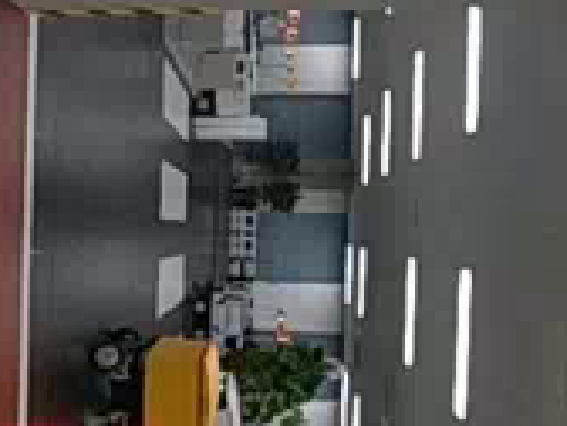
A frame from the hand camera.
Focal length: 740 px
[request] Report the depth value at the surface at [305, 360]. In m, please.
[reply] The depth is 9.53m.
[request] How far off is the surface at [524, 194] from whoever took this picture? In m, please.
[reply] Depth: 5.28m.
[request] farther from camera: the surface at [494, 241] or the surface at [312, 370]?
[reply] the surface at [312, 370]
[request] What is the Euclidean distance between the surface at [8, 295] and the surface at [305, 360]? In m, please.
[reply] It comes to 6.81m.
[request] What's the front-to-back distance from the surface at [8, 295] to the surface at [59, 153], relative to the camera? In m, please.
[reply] 0.69m behind.
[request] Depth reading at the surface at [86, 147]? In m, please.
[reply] Roughly 4.25m from the viewpoint.
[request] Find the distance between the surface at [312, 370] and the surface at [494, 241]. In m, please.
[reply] 4.16m
